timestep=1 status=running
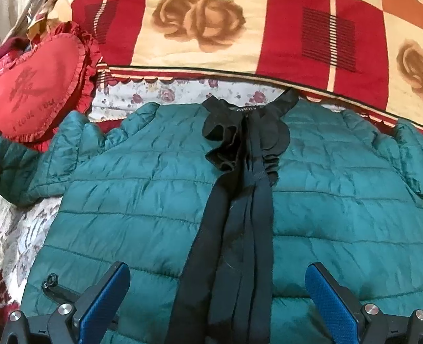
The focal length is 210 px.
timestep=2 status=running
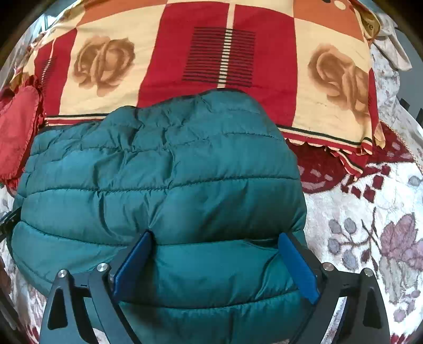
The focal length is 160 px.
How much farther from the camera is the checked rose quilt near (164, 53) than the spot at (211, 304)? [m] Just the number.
0.135
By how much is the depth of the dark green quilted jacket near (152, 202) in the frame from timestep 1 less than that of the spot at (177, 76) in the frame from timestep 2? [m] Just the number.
0.041
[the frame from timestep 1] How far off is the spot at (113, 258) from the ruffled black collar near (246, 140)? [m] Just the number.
0.180
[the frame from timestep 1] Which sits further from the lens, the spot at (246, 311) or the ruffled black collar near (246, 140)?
ruffled black collar near (246, 140)
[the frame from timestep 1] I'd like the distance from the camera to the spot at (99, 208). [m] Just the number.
0.194
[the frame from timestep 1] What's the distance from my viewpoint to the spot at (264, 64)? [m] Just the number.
0.338
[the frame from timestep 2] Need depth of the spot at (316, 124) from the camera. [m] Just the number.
0.235
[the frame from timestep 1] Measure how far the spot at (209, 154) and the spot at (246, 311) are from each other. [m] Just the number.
0.146
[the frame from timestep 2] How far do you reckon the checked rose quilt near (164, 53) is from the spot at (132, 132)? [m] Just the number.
0.203
